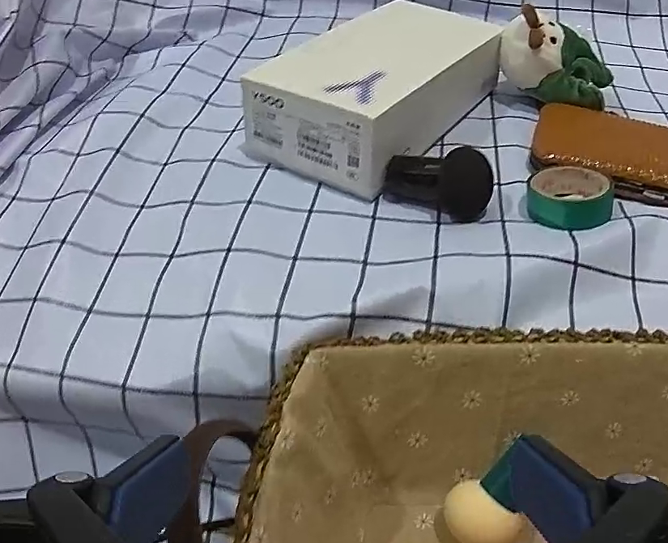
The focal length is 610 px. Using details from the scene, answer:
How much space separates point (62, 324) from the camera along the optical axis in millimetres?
291

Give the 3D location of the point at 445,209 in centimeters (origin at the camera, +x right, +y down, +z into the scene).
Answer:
(6.0, -3.4, 32.0)

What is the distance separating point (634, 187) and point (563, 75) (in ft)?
0.35

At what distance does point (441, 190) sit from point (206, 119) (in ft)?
0.63

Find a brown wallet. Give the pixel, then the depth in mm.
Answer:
(648, 162), 327 mm

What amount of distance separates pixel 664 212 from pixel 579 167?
5.7 cm

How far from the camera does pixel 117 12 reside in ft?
1.61

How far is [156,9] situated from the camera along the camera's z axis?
51.2 centimetres

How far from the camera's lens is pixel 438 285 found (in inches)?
10.76

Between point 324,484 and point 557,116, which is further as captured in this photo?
point 557,116

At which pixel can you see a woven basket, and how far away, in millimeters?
(587, 343), 255 millimeters

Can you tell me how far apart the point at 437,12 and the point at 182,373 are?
1.058 feet

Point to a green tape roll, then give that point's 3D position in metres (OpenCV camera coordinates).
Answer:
[572,197], at (0.127, -0.041, 0.304)

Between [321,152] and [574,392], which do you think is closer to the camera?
[574,392]

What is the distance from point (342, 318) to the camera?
0.27m

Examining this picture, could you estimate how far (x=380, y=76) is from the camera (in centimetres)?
33.8

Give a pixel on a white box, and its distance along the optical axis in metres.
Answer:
[368,96], 0.319 metres

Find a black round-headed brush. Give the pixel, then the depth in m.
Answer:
(450, 180), 0.313 m

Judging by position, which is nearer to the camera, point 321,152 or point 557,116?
point 321,152

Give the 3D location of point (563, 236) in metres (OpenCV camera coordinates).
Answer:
(0.117, -0.019, 0.294)

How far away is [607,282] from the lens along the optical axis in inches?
11.07

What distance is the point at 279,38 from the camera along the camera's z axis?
51.2 cm
